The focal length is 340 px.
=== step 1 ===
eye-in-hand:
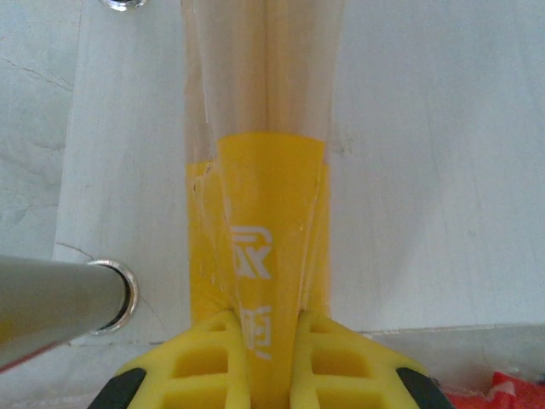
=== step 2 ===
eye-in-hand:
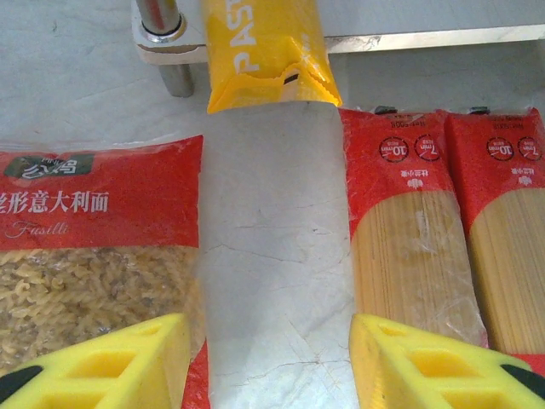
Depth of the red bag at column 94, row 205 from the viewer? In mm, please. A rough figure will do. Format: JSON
{"estimate_mm": 201}
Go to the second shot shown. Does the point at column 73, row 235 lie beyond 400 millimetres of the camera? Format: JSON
{"estimate": false}
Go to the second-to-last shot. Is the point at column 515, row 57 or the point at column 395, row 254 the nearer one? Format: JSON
{"estimate": "point at column 395, row 254"}
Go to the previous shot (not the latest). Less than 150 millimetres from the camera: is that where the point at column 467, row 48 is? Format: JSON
{"estimate": false}
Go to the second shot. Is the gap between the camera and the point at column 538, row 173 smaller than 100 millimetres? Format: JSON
{"estimate": false}
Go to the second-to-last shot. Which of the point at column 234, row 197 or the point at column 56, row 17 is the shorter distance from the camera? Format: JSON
{"estimate": "point at column 234, row 197"}
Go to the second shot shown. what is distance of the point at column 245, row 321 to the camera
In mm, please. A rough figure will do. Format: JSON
{"estimate_mm": 227}
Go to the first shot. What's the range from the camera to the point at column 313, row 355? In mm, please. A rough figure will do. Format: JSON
{"estimate_mm": 69}
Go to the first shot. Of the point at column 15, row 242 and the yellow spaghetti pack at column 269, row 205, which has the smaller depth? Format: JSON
{"estimate": "yellow spaghetti pack at column 269, row 205"}
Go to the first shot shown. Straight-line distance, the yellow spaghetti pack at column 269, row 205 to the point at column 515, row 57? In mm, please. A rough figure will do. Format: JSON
{"estimate_mm": 201}
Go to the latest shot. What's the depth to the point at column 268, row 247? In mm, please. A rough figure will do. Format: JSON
{"estimate_mm": 245}
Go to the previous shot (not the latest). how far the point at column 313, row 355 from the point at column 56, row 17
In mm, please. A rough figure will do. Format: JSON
{"estimate_mm": 286}
